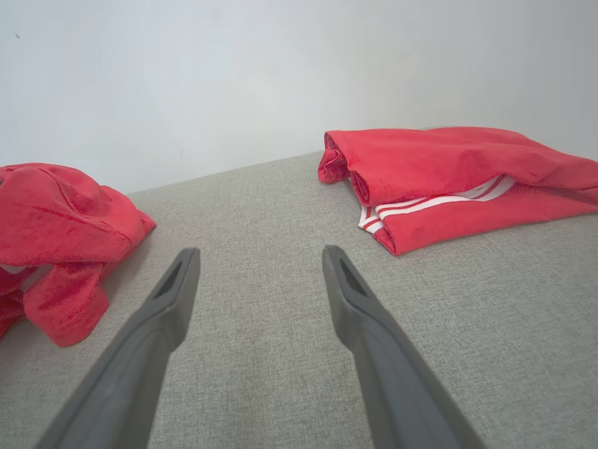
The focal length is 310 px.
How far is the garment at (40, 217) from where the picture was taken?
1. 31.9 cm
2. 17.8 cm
2
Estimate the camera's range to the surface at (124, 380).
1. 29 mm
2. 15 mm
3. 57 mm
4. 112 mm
3
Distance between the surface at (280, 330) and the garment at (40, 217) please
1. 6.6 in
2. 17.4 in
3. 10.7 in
1
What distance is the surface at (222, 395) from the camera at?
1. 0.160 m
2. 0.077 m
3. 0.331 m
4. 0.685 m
1
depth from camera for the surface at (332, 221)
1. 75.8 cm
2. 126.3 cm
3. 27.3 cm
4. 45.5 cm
3
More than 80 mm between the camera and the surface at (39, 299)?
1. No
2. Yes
2
